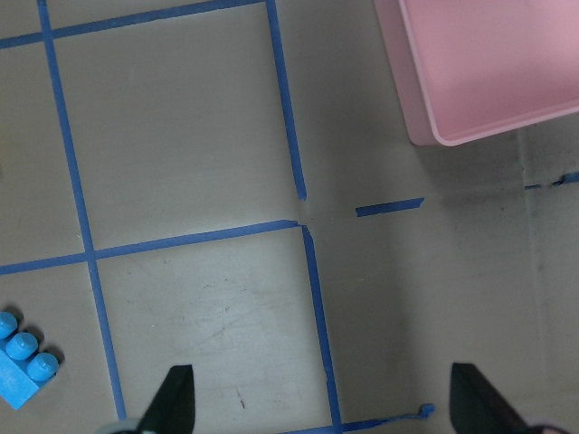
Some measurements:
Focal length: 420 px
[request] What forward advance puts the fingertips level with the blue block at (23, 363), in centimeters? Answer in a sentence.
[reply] To be level with the blue block at (23, 363), the gripper must still advance 28.0 centimeters.
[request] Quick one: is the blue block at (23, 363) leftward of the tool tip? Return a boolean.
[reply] True
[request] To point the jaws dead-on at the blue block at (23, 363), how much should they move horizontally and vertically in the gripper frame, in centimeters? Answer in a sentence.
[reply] The in-plane displacement from the gripper axis to the blue block at (23, 363) amounts to 30.8 centimeters left and 13.3 centimeters down.
